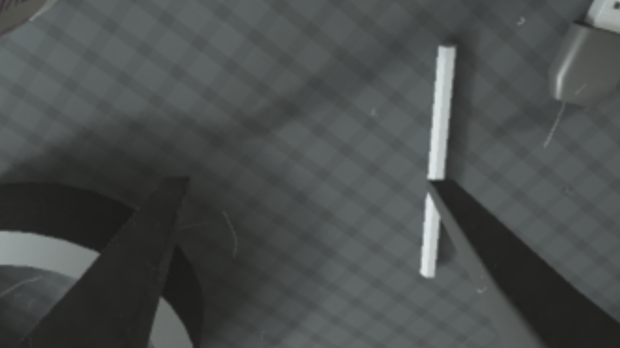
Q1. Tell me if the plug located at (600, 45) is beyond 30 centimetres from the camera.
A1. No.

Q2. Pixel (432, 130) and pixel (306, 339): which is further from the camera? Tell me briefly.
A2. Between pixel (432, 130) and pixel (306, 339), the one lying at greater depth is pixel (306, 339).

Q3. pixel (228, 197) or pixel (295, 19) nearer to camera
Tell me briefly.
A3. Weighing pixel (228, 197) against pixel (295, 19) for camera distance, the nearer is pixel (295, 19).

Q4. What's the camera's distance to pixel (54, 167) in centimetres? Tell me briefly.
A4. From the lens, pixel (54, 167) is about 14.9 centimetres away.

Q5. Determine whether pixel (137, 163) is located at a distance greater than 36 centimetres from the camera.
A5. No.

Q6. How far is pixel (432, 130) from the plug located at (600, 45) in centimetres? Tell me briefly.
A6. The straight-line distance between pixel (432, 130) and the plug located at (600, 45) is 4.7 centimetres.

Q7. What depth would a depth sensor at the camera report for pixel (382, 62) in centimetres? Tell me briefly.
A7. Pixel (382, 62) lies at roughly 14.1 centimetres from the camera.

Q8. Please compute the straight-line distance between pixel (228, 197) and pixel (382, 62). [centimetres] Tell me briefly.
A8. Pixel (228, 197) and pixel (382, 62) sit about 6.0 centimetres from each other.

